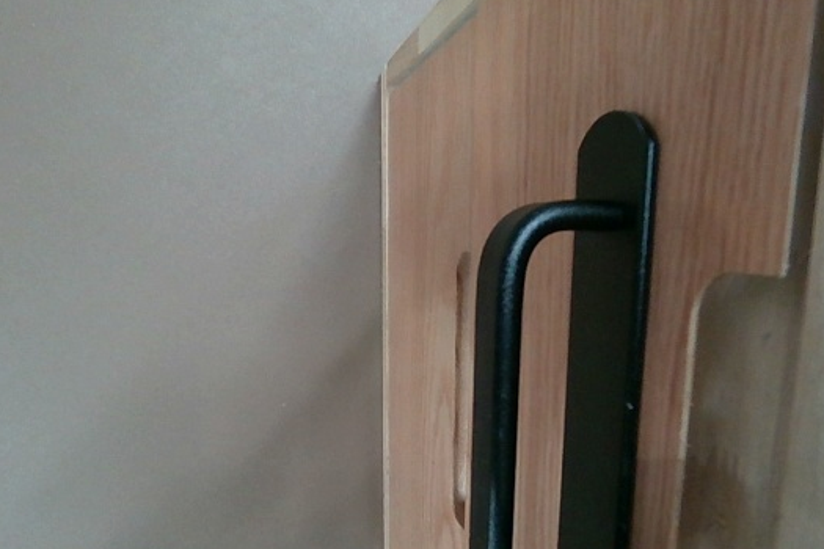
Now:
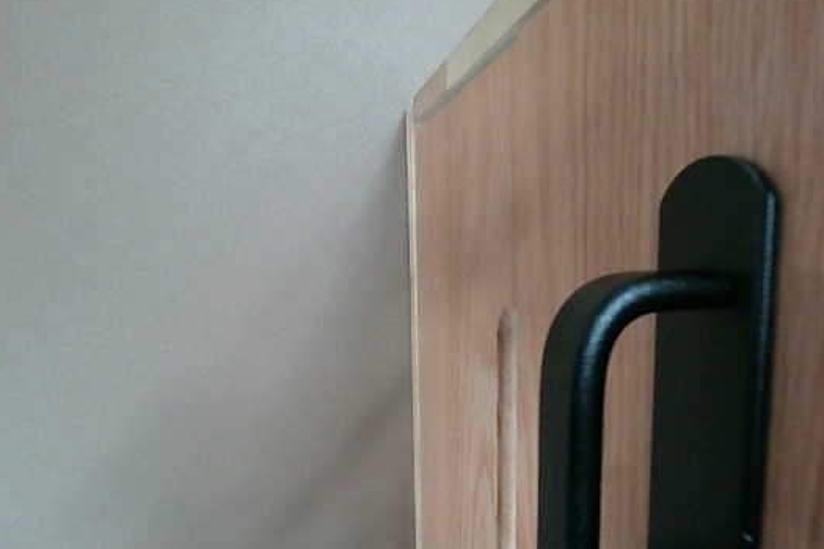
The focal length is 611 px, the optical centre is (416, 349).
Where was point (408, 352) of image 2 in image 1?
[379, 301]
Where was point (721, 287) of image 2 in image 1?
[615, 213]
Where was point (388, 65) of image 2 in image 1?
[365, 29]
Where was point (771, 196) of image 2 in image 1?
[651, 142]
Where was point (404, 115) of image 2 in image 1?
[379, 78]
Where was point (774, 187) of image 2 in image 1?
[654, 135]
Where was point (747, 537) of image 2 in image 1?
[630, 406]
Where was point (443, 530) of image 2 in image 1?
[407, 461]
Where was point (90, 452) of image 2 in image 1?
[80, 387]
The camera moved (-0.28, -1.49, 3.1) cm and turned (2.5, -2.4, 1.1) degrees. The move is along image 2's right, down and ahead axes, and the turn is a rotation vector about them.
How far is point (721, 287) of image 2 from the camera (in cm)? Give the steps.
In image 1: (615, 213)
Lens distortion: small
Without the rotation = (615, 213) rotated by (-2.5, 2.4, -1.1) degrees = (639, 235)
Shift in x = 639 − 721 = -82 px
Pixels from centre = 639 − 416 = 223 px
Depth = (focal length × move right − pixels from centre × move ahead) / shift = (611 × (-0.28) − 223 × 3.1) / (-82) = (-171.08 − 691.3) / (-82) = -862.38 / (-82) = 10.5 cm
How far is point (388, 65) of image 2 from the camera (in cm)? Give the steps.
In image 1: (365, 29)
Lens distortion: small
Without the rotation = (365, 29) rotated by (-2.5, 2.4, -1.1) degrees = (386, 64)
Shift in x = 386 − 388 = -2 px, too small to triangulate
Depth by eye ≈ 34.1 cm
